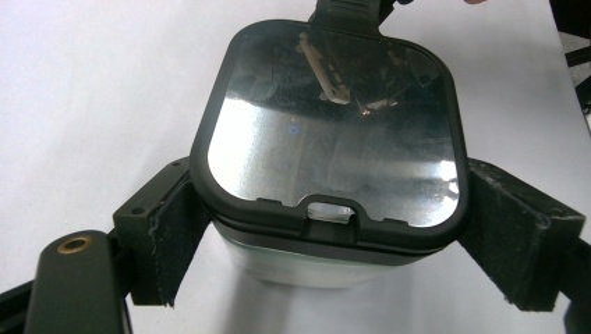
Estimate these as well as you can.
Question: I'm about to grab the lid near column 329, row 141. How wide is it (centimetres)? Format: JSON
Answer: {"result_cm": 7.1}

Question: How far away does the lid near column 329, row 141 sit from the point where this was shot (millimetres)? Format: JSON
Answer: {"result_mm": 80}

